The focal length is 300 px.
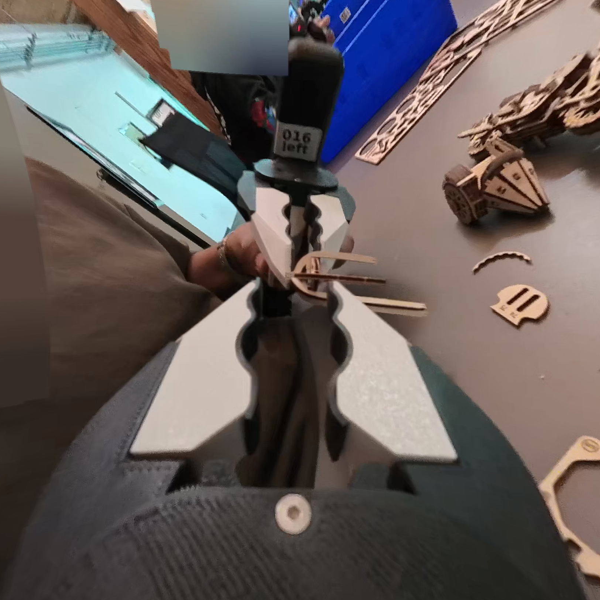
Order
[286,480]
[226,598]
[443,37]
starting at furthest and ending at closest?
[443,37] > [286,480] > [226,598]

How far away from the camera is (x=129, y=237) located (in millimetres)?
305

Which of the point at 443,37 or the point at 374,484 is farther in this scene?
the point at 443,37

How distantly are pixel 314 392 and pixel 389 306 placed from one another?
0.439 ft

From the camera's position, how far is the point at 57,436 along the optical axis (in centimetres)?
18.3

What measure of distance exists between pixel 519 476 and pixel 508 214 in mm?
209

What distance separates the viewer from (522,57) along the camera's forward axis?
30.3 centimetres

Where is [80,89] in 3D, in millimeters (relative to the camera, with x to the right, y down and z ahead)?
(-2907, -2765, 3955)

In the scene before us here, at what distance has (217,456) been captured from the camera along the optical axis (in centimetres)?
6.5

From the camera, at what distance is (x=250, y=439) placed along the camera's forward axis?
73 millimetres

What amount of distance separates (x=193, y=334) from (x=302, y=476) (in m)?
0.175

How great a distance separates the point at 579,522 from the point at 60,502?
0.555ft

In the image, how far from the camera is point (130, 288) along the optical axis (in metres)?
0.261

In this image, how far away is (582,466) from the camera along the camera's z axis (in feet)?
0.395

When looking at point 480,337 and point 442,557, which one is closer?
point 442,557

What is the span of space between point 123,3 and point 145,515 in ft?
6.944

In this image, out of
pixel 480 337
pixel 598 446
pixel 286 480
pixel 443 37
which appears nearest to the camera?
pixel 598 446

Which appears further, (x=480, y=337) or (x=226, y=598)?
(x=480, y=337)

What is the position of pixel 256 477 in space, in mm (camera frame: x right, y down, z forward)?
(-34, 136, 221)

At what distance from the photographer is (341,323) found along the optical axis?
0.102 metres

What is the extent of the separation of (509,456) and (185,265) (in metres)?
0.377

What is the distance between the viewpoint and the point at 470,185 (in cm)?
20.8

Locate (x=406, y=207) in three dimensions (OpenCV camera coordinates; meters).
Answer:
(0.109, -0.095, 0.311)
